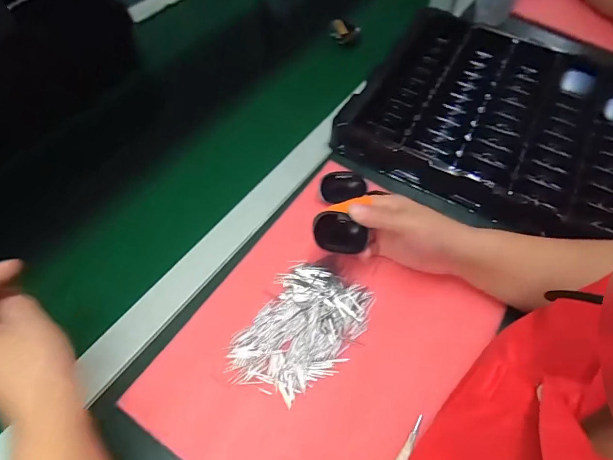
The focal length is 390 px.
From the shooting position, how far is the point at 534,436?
0.202 meters

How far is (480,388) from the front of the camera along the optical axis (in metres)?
0.265

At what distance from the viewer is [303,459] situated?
0.326 m

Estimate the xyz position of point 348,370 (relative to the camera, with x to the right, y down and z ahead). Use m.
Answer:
(0.041, 0.133, 0.363)

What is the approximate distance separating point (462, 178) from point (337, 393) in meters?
0.286

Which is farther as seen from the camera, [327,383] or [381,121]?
[381,121]

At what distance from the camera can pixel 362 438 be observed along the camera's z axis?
0.333m

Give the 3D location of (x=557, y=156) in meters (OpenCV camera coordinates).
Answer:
(0.326, -0.095, 0.479)

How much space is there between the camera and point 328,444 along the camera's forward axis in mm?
332

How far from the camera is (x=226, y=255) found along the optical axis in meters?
0.447

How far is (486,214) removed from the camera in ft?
1.480

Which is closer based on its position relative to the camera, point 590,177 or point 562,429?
point 562,429

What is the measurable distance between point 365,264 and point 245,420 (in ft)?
0.625

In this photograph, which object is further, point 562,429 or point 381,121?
point 381,121

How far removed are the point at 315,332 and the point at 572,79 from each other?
55.2 centimetres

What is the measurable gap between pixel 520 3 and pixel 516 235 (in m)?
0.619

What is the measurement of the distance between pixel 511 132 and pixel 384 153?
0.579 ft

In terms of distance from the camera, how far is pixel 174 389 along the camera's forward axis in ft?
1.159

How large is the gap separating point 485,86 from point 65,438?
61.5cm

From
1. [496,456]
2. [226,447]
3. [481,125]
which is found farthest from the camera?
[481,125]

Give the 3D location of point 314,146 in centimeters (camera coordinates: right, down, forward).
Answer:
(1.1, -11.3, 52.7)

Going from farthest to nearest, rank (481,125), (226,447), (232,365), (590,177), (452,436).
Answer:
(481,125) > (590,177) > (232,365) > (226,447) > (452,436)

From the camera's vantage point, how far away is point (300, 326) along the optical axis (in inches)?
15.20
